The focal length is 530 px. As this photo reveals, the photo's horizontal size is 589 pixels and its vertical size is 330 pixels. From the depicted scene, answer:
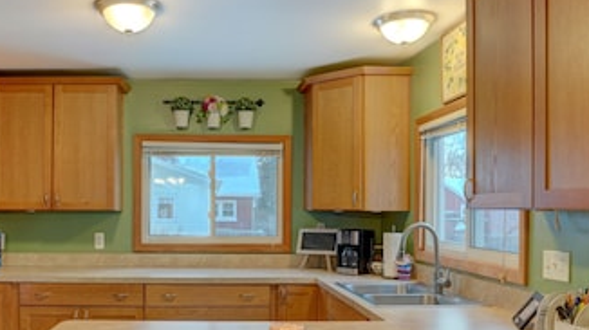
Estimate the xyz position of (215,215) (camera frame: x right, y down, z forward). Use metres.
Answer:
(-0.61, 0.39, 3.96)

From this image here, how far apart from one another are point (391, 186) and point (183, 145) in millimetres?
1522

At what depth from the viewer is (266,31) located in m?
2.93

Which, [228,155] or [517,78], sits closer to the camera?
[517,78]

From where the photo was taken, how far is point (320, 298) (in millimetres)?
3298

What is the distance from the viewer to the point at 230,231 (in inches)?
156

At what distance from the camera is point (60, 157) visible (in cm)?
346

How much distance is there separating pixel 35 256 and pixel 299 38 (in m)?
2.43

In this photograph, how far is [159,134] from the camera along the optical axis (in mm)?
3852

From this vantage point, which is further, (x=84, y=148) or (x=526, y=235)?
(x=84, y=148)

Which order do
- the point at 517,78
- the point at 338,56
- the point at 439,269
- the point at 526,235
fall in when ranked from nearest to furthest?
the point at 517,78
the point at 526,235
the point at 439,269
the point at 338,56

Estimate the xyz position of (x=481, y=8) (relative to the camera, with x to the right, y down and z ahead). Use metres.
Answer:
(0.64, -0.55, 2.08)

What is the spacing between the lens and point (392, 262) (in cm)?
343

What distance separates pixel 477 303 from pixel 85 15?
237 cm

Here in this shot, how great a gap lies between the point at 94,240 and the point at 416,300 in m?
2.28

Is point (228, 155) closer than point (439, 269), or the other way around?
point (439, 269)

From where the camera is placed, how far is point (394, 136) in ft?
11.7

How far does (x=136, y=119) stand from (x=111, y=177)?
55cm

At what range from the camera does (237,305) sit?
10.8 ft

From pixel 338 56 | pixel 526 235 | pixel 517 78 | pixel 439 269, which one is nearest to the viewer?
pixel 517 78

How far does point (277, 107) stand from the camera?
159 inches

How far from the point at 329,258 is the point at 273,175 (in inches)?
29.7

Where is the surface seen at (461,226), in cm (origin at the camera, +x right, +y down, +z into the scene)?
(90, 35, 309)
